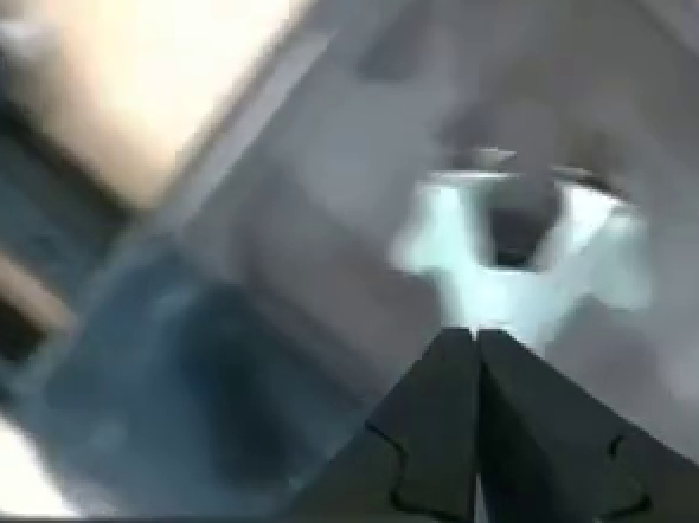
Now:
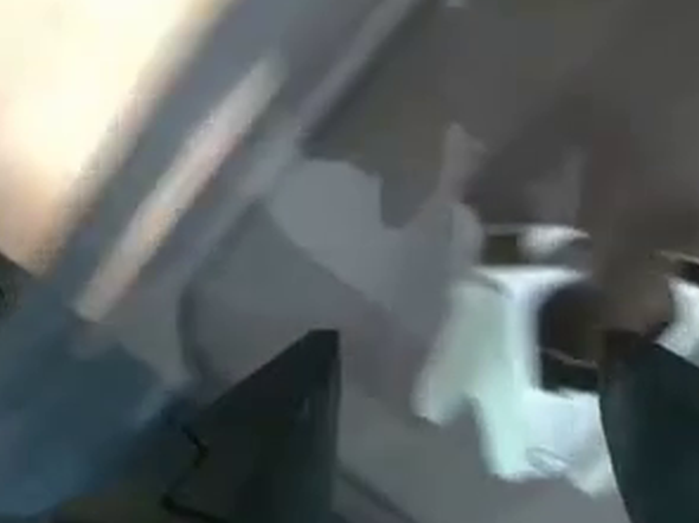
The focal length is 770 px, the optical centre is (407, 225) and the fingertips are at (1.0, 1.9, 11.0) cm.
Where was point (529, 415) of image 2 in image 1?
[480, 280]
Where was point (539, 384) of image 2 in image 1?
[482, 260]
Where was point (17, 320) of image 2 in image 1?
[126, 234]
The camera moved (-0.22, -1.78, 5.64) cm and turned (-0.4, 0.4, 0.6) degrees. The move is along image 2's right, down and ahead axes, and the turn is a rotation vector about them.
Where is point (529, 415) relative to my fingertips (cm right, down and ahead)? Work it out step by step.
In image 1: (480, 280)
Lens distortion: small
Corrected for the turn = (480, 280) rotated by (0.4, -0.4, -0.6) degrees = (475, 274)
Shift in y = 274 - 415 = -141 px
Pixels from centre = 274 - 225 = 49 px
Depth = (focal length * move down - pixels from centre * move ahead) / shift = (770 * (-1.78) - 49 * 5.64) / (-141) = (-1370.6 - 276.36) / (-141) = -1646.96 / (-141) = 11.7 cm
Right of the camera = (x - centre x) * depth / focal length = (529 - 407) * 11.7 / 770 = 1.9 cm
Down from the camera = (y - centre y) * depth / focal length = (415 - 225) * 11.7 / 770 = 2.9 cm
Offset = (right, down, depth) - fingertips = (1.9, 2.9, 11.7) - (1.0, 1.9, 11.0) = (0.9, 1.0, 0.7) cm
Would the fingertips close on that exact spot? maybe
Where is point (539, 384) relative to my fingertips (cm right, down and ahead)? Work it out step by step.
In image 1: (482, 260)
Lens distortion: small
Corrected for the turn = (482, 260) rotated by (0.4, -0.4, -0.6) degrees = (477, 254)
Shift in y = 254 - 384 = -130 px
Pixels from centre = 254 - 225 = 29 px
Depth = (focal length * move down - pixels from centre * move ahead) / shift = (770 * (-1.78) - 29 * 5.64) / (-130) = (-1370.6 - 163.56) / (-130) = -1534.16 / (-130) = 11.8 cm
Right of the camera = (x - centre x) * depth / focal length = (539 - 407) * 11.8 / 770 = 2.0 cm
Down from the camera = (y - centre y) * depth / focal length = (384 - 225) * 11.8 / 770 = 2.4 cm
Offset = (right, down, depth) - fingertips = (2.0, 2.4, 11.8) - (1.0, 1.9, 11.0) = (1.0, 0.5, 0.8) cm
Would the fingertips close on that exact spot? maybe
